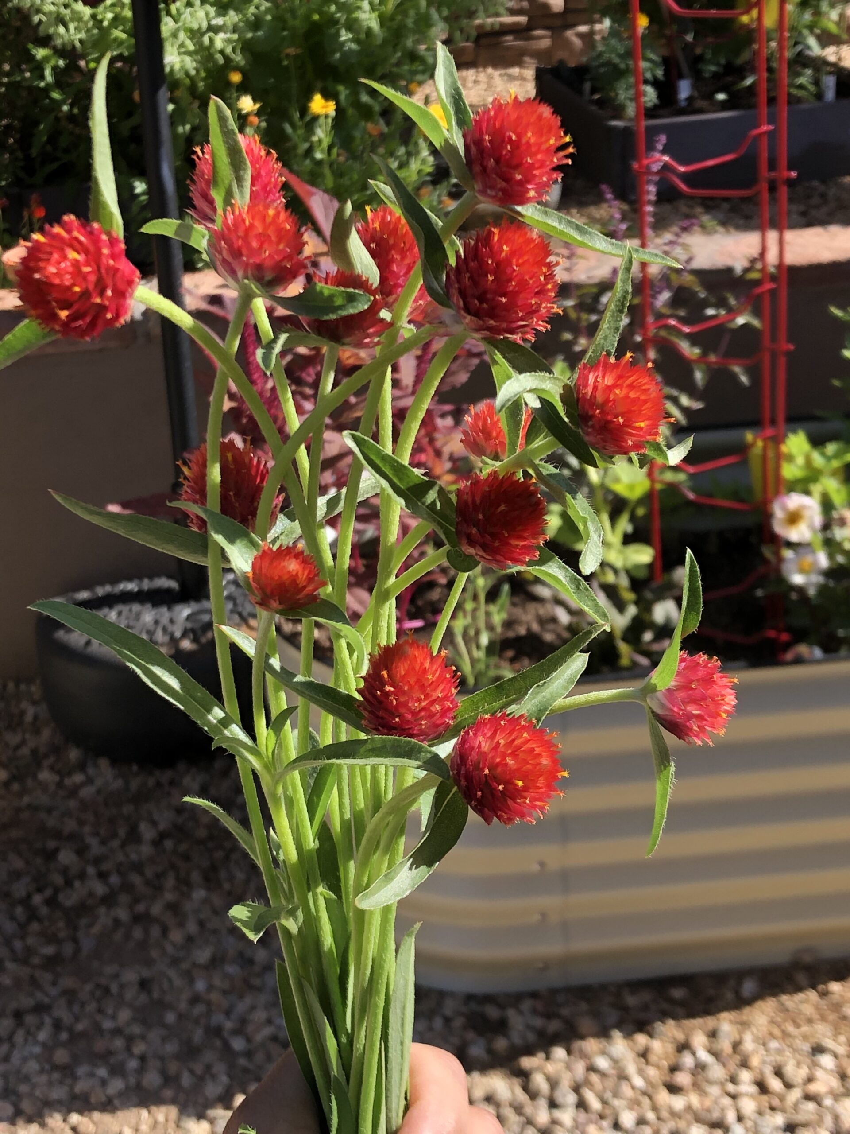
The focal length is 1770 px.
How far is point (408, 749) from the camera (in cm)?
50.1
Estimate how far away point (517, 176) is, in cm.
48.9
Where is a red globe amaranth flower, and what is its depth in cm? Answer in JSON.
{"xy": [76, 279], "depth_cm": 48.1}
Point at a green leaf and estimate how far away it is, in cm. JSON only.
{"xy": [153, 669], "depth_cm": 52.9}
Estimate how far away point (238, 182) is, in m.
0.50
